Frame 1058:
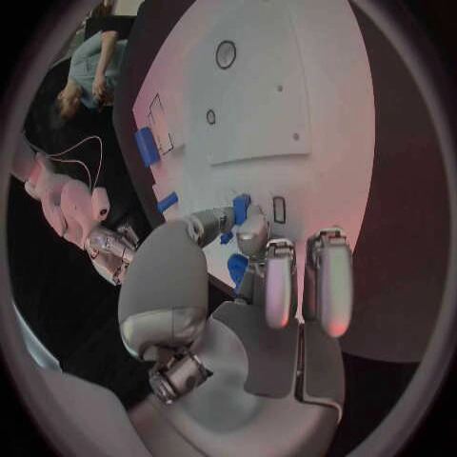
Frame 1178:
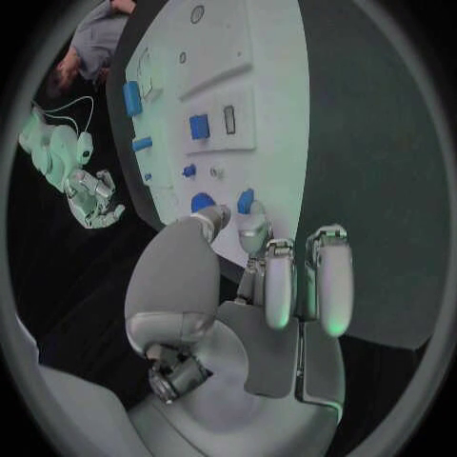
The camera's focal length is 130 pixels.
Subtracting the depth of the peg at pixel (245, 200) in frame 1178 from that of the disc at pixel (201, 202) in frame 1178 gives 5.3 cm.
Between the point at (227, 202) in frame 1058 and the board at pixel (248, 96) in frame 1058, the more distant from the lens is the point at (227, 202) in frame 1058.
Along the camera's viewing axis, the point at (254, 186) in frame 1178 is 15.4 cm out.
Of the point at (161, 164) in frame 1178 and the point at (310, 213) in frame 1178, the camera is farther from the point at (161, 164) in frame 1178.
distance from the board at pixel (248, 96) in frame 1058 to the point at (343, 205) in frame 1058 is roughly 10.7 cm
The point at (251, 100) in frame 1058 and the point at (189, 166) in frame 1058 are 11.7 cm apart.
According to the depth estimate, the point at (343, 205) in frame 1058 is 8.5 cm from the camera.
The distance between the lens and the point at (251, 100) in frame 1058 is 8.3 cm.
